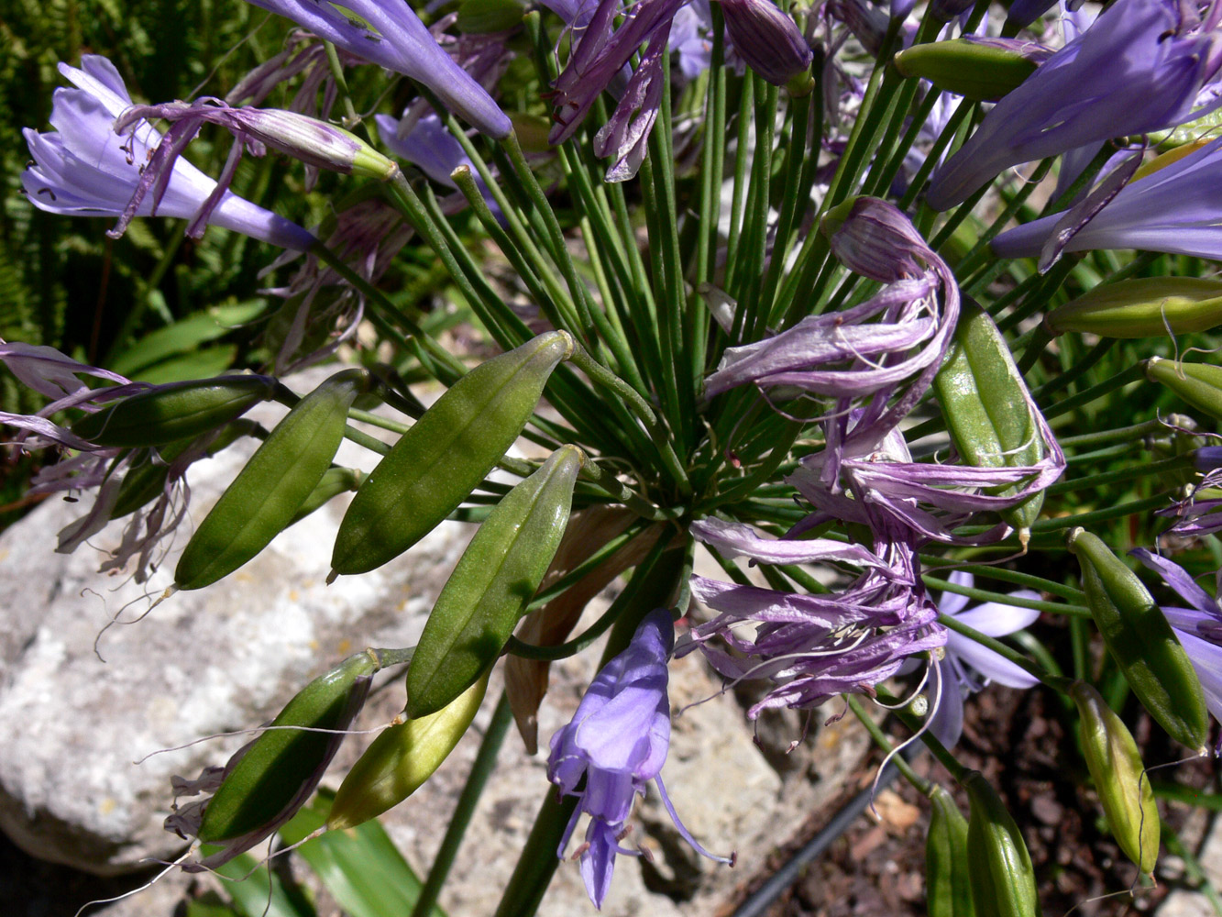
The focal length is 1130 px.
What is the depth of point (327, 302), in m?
0.21
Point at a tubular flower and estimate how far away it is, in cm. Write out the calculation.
Location: (126, 163)
Endpoints: (28, 128), (302, 248)
Apparent size = √((302 - 28)² + (248 - 128)²) = 299 px
Physical size ≈ 4.7 cm
Depth = focal length × physical size / apparent size = 1130 × 4.7 / 299 = 17.8 cm
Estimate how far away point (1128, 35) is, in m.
0.13
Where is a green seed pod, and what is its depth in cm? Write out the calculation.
Location: (492, 586)
Endpoints: (414, 718), (576, 447)
Apparent size = √((576 - 414)² + (718 - 447)²) = 316 px
Physical size ≈ 3.9 cm
Depth = focal length × physical size / apparent size = 1130 × 3.9 / 316 = 13.9 cm
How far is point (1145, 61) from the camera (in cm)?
13.0
